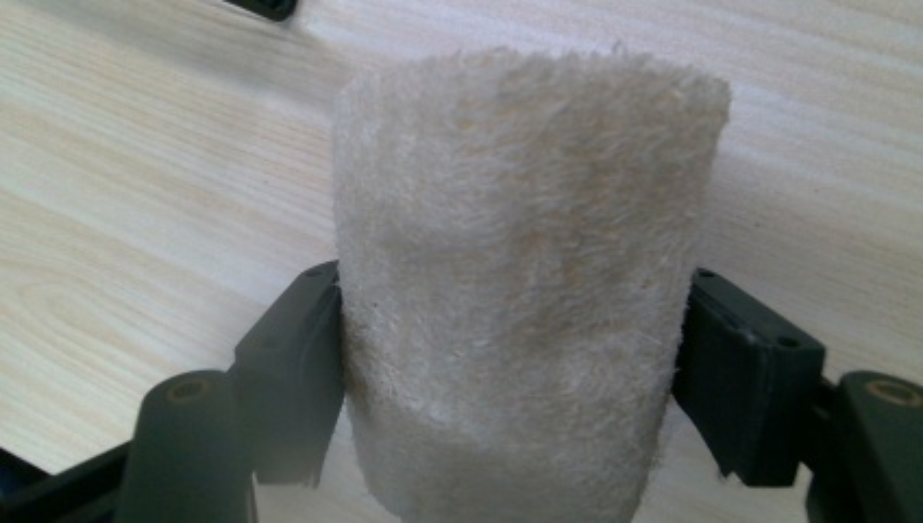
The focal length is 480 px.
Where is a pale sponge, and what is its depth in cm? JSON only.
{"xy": [523, 160], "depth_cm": 5.6}
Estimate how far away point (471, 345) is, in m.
0.066
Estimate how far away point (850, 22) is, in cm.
10.0
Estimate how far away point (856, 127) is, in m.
0.104
